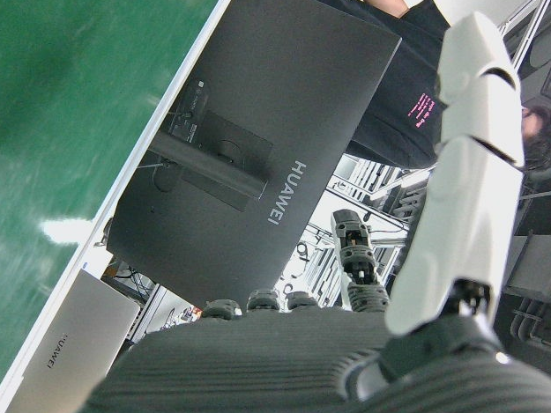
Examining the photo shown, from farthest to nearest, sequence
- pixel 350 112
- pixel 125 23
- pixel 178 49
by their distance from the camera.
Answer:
pixel 350 112, pixel 178 49, pixel 125 23

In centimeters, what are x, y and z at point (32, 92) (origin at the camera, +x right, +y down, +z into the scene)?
(-8.5, -4.0, 14.3)

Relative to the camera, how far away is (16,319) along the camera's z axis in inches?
8.28

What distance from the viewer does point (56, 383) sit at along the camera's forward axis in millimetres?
782

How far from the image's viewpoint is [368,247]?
201mm

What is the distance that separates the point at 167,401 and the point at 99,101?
155mm

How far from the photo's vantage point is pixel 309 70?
23.41 inches

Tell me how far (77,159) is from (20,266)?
5.7 centimetres

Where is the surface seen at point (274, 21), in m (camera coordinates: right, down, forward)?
(-0.001, -0.270, 0.598)

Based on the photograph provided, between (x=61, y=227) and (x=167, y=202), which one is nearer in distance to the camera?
(x=61, y=227)

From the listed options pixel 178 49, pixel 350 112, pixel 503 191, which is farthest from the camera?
pixel 350 112

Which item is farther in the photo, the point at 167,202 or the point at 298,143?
the point at 167,202

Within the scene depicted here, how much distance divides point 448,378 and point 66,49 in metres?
0.160

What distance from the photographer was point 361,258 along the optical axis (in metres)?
0.193

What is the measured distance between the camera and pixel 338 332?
92 mm

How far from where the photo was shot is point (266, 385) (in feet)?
0.243

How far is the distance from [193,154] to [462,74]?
0.501 m

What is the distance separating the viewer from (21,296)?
8.08 inches

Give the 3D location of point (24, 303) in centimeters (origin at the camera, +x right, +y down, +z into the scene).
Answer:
(-13.0, 5.0, 21.0)

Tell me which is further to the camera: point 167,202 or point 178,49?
point 167,202

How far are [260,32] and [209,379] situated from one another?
0.603 m

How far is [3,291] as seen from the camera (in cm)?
18.9

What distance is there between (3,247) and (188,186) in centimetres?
49.8
